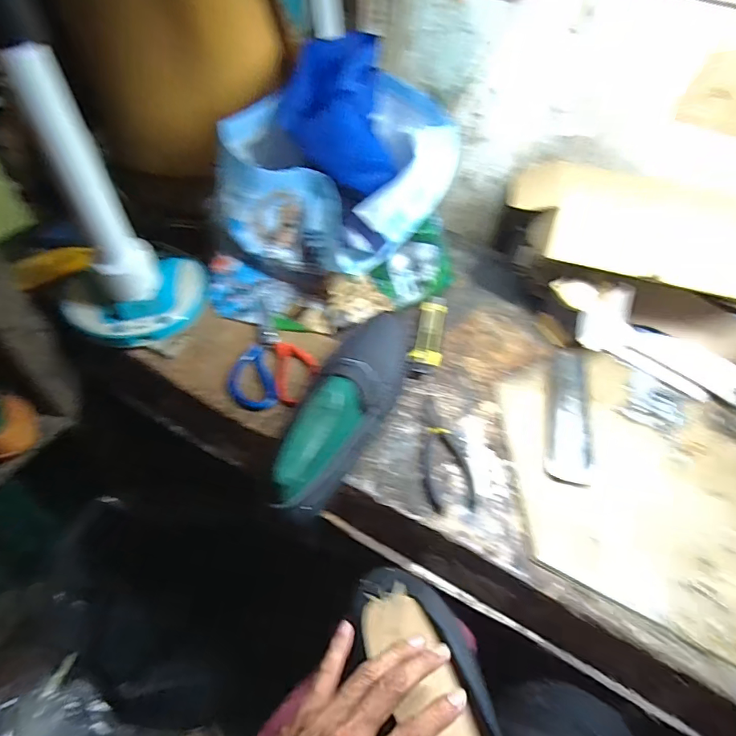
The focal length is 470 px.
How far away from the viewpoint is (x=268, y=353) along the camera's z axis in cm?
63.7

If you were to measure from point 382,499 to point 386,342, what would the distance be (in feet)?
0.636

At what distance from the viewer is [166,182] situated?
0.734 m

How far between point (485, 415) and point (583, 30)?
562 millimetres

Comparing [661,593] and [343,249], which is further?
[343,249]

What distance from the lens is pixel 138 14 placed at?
574mm

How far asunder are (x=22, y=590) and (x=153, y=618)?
226mm

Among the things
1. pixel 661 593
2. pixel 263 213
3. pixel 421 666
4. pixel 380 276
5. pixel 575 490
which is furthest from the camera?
pixel 380 276

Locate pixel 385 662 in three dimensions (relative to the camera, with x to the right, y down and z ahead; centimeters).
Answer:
(1.3, 23.0, 36.4)

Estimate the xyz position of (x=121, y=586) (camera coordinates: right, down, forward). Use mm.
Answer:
(-413, 366, 782)

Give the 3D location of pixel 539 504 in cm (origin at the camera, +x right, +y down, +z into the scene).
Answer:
(19.4, 15.4, 52.6)

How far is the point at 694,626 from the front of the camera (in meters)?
0.452

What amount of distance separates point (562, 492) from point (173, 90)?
730 millimetres

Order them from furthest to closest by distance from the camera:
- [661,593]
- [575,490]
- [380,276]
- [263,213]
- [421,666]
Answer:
[380,276], [263,213], [575,490], [661,593], [421,666]

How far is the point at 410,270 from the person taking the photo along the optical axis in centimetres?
67.7

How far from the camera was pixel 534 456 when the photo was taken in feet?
1.840

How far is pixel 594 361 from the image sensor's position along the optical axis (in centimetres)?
64.9

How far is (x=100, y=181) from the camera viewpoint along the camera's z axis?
495mm

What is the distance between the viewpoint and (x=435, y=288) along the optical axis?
0.696 metres

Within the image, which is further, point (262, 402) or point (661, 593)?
point (262, 402)

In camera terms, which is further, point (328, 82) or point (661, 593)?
point (328, 82)

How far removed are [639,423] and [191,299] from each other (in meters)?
0.627

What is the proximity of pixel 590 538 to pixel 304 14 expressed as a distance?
2.864 feet
